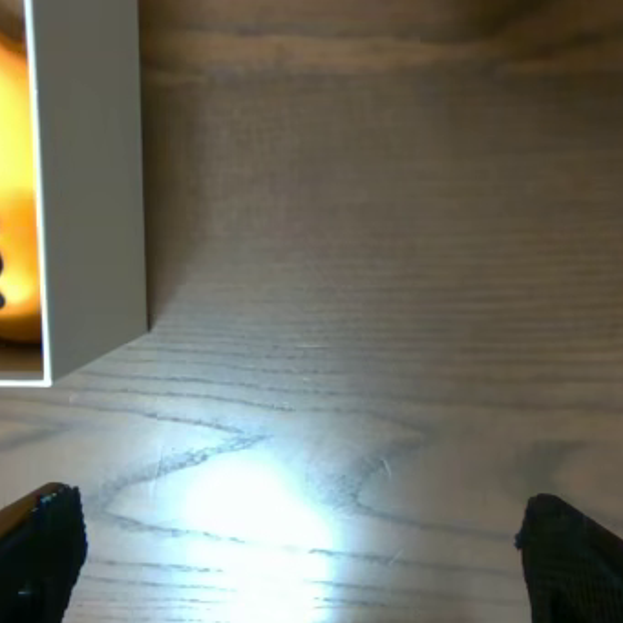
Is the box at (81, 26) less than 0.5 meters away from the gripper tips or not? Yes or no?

yes

